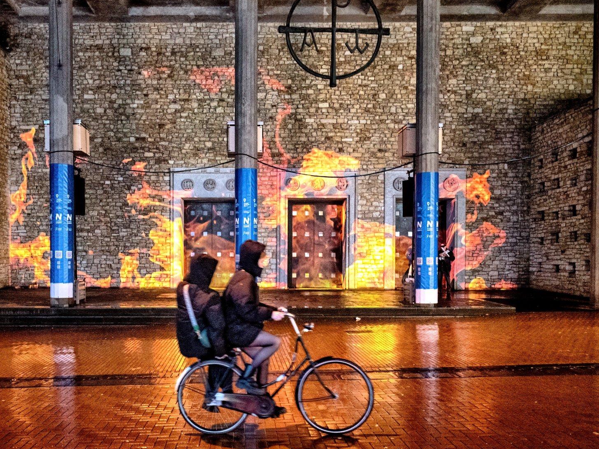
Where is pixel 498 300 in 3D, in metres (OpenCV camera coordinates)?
(5.30, 2.02, 12.95)

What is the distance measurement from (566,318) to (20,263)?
15096 millimetres

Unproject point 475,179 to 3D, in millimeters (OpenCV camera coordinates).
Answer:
(5585, -1447, 15372)

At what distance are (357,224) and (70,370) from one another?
399 inches

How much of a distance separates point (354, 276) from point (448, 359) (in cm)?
812

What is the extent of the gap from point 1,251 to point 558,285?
657 inches

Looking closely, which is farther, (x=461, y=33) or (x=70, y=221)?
(x=461, y=33)

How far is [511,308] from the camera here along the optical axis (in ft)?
36.5

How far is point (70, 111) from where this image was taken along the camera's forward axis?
11.1 meters

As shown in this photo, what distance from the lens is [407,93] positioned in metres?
15.3

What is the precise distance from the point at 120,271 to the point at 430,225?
9.41 metres

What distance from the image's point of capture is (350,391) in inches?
165

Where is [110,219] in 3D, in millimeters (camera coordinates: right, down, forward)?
(-5878, -161, 14844)

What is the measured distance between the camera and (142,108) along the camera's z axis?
1496cm

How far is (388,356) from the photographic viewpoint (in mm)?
7067

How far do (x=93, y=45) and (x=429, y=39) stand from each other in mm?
10224

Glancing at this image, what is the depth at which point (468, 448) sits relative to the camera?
386cm

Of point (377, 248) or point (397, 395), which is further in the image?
point (377, 248)

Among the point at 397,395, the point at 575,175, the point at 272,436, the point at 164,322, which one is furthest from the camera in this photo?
the point at 575,175

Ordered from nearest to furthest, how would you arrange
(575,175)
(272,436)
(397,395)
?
1. (272,436)
2. (397,395)
3. (575,175)

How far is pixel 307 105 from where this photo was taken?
49.6 ft

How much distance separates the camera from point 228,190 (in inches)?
593
